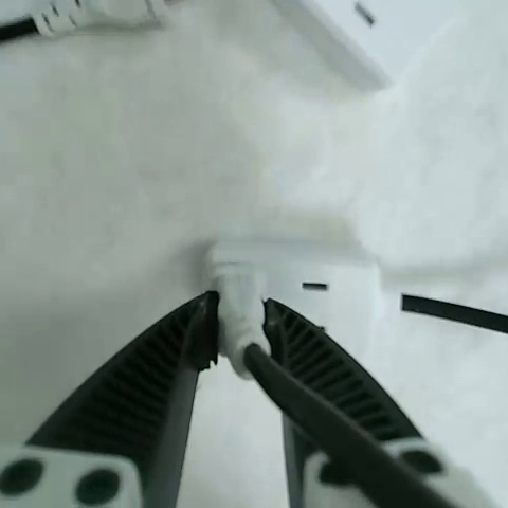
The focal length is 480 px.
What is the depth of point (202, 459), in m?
0.160
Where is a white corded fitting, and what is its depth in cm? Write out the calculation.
Pixel: (60, 16)
Opposite edges: (33, 17), (165, 17)
Apparent size = 165 - 33 = 132 px
Actual size ≈ 3.9 cm
Depth = focal length · actual size / apparent size = 480 · 3.9 / 132 = 14.2 cm
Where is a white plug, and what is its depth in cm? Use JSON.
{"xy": [369, 39], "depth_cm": 13.6}
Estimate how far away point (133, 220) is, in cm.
14.8
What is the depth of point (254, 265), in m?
0.145
